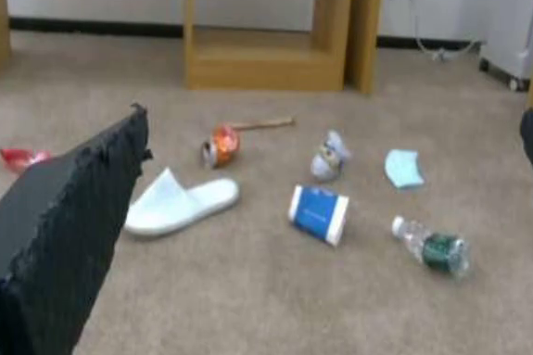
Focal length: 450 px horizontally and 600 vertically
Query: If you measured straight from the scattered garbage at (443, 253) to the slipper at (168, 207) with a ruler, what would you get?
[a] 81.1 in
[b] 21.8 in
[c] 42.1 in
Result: [b] 21.8 in
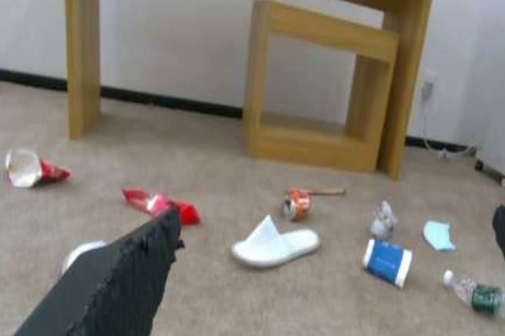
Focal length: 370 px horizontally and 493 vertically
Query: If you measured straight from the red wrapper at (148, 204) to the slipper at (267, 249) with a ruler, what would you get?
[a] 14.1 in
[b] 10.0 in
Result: [a] 14.1 in
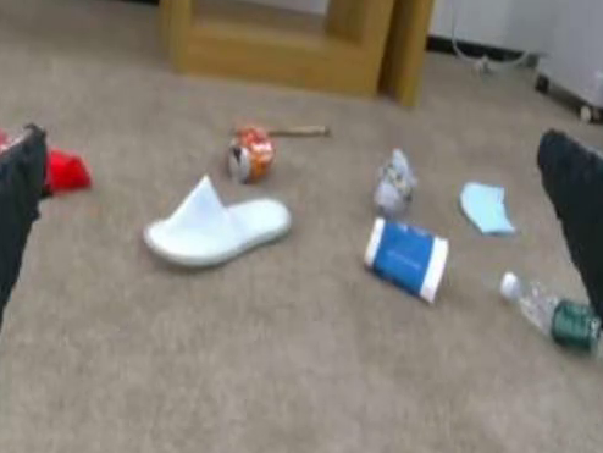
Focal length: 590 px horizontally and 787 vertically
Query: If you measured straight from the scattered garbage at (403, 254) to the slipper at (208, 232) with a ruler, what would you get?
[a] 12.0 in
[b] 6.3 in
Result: [a] 12.0 in
